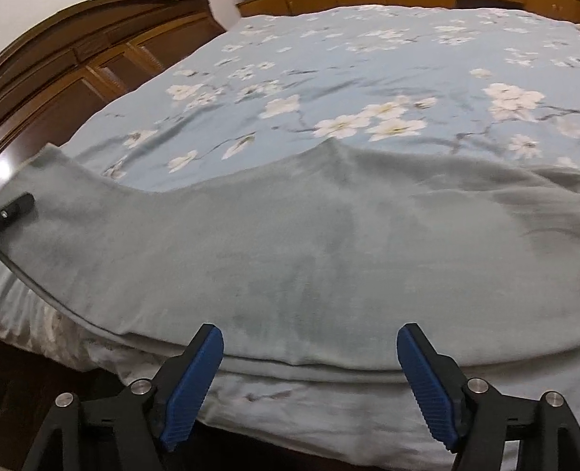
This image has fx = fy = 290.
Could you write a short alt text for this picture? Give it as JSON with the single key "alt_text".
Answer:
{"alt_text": "A plain grey cloth spread over a bed with a floral cover, with blue-tipped gripper fingers in the foreground."}
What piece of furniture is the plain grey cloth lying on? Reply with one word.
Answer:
Bed
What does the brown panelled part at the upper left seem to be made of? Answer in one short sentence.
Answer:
It seems to be made of dark, polished wood.
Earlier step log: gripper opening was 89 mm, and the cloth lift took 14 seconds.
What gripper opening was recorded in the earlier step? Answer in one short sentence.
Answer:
The recorded gripper opening was 89 mm.
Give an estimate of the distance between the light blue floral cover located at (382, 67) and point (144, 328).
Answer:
Approximately 52.5 cm.
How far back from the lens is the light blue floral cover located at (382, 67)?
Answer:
Approximately 44.0 cm.
